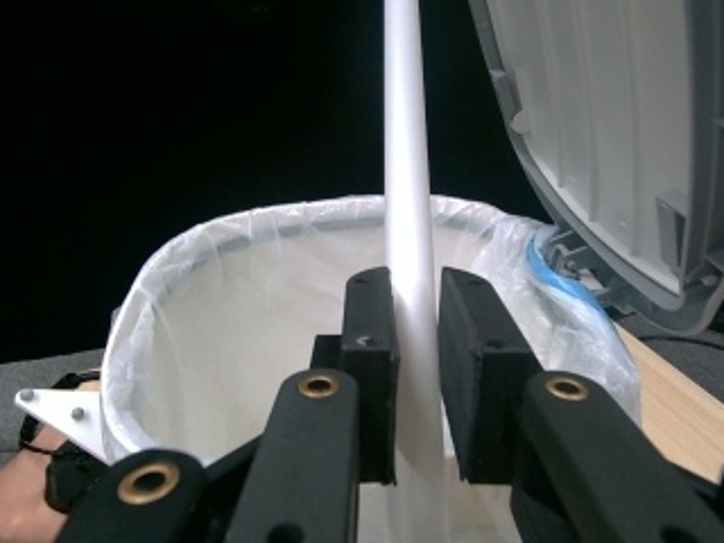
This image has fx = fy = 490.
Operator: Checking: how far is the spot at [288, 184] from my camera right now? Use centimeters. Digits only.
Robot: 108.5
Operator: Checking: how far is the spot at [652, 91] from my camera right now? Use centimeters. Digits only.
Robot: 12.9
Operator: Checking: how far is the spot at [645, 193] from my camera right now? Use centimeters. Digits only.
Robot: 15.4
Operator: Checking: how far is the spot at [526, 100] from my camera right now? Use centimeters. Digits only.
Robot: 24.3
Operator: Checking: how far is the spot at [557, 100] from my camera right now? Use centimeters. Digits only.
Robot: 20.9
